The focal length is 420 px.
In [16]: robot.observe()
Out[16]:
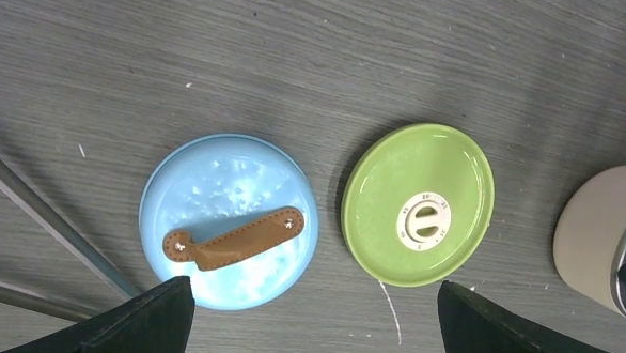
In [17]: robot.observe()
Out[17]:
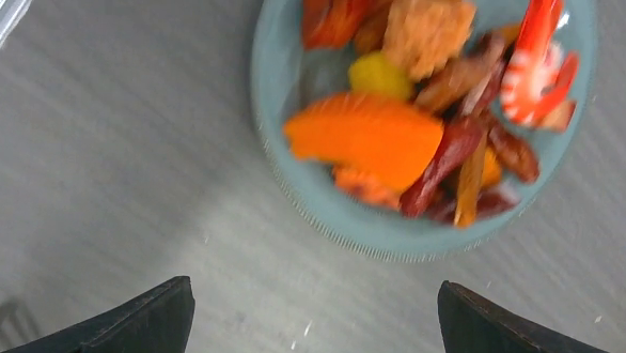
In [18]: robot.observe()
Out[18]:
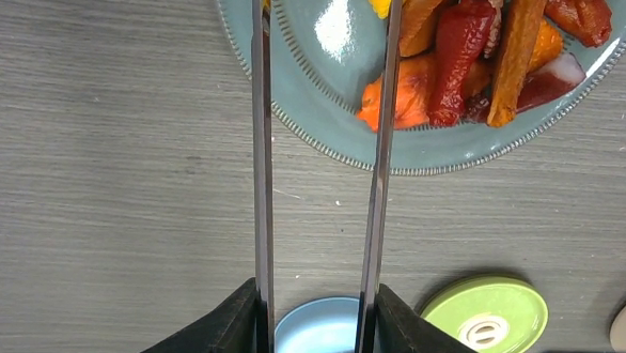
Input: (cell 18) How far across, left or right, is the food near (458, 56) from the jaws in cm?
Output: right by 6
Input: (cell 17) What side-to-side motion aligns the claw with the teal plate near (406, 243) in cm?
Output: right by 6
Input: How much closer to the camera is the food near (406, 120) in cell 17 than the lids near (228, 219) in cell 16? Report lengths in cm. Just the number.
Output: 4
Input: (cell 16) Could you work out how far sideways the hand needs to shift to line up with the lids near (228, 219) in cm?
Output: left by 5
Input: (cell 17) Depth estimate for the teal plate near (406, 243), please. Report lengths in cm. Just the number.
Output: 28
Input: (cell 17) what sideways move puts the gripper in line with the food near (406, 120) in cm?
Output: right by 4
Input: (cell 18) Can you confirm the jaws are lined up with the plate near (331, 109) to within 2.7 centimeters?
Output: Yes
